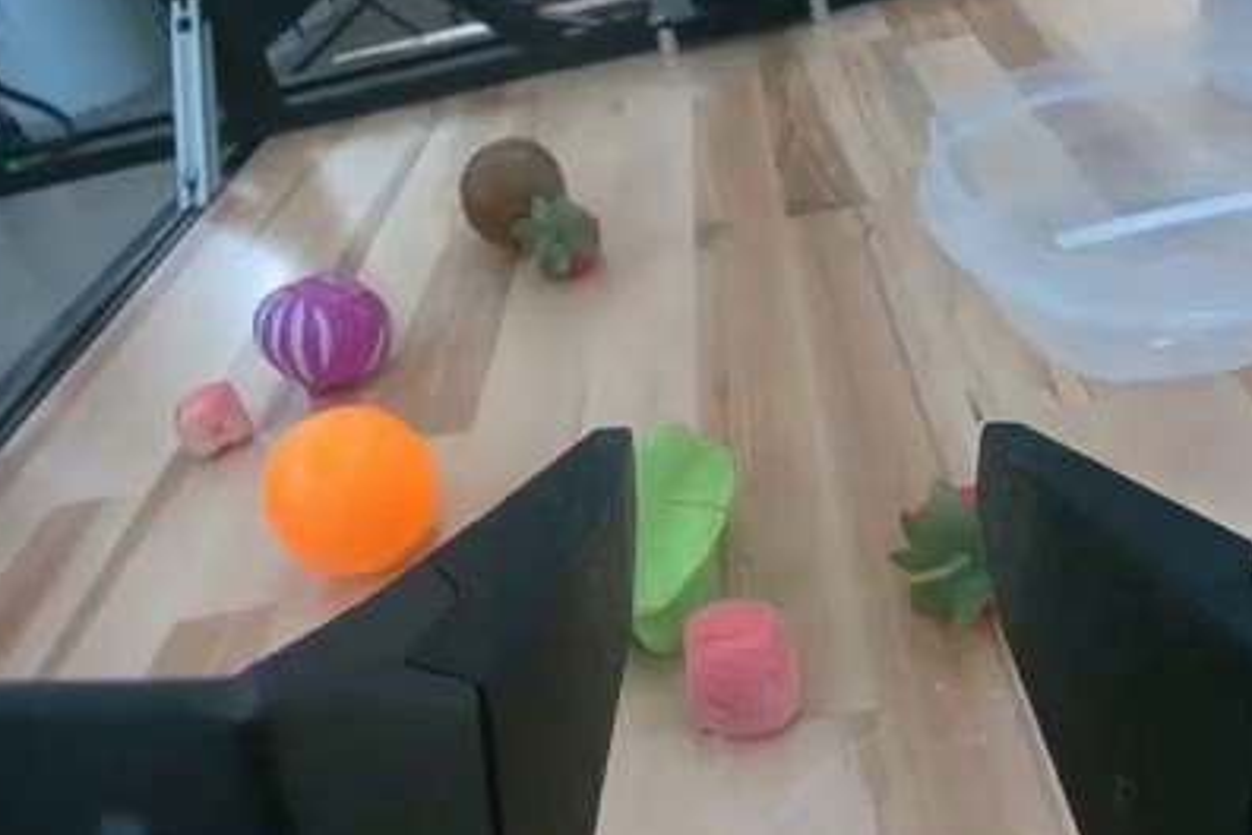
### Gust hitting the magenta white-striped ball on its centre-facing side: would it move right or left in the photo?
left

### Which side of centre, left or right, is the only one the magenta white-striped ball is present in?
left

